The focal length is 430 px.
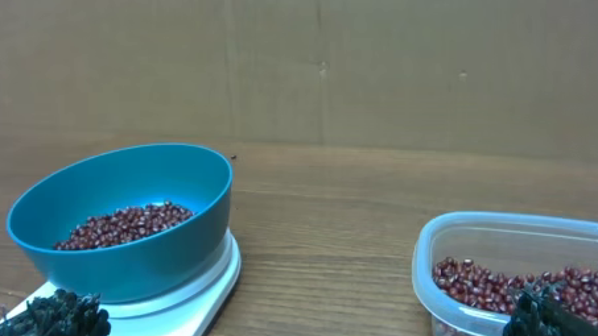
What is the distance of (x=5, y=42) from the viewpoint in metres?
0.754

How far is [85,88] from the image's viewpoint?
74.6 centimetres

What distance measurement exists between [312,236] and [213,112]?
1.089 ft

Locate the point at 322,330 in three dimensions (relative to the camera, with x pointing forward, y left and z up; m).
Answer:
(0.331, -0.018, -0.125)

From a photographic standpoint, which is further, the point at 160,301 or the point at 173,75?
the point at 173,75

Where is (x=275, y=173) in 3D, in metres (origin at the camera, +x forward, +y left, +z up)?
(0.579, 0.032, -0.007)

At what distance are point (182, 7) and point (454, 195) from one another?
468 millimetres

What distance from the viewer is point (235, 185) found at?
0.553 meters

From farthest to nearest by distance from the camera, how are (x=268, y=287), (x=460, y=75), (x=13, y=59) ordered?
(x=13, y=59) > (x=460, y=75) > (x=268, y=287)

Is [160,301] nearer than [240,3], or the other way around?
[160,301]

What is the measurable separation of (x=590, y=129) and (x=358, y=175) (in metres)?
0.306

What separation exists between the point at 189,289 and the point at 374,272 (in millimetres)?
162

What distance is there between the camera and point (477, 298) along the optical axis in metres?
0.303

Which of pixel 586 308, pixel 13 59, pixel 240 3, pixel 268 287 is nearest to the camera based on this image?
pixel 586 308

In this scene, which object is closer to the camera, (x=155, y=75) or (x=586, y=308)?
(x=586, y=308)

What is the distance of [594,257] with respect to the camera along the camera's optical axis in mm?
306

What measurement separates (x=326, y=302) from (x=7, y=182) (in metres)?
0.506

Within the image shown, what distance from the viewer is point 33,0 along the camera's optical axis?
2.306 ft

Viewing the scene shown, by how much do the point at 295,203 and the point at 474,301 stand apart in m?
0.246

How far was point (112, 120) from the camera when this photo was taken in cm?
75.6

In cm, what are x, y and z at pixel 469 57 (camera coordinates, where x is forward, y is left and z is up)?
(54.9, -22.2, 14.5)

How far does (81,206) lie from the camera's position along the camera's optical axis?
0.390 m

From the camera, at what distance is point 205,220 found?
0.303 metres
